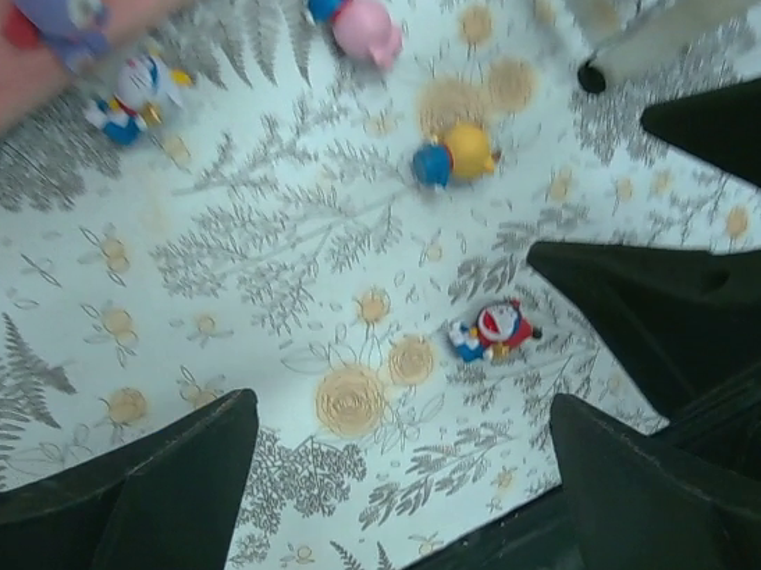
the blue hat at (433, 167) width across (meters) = 0.020
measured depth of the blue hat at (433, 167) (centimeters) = 28.9
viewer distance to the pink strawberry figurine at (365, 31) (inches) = 10.7
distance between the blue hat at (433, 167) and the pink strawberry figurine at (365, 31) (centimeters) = 7.5
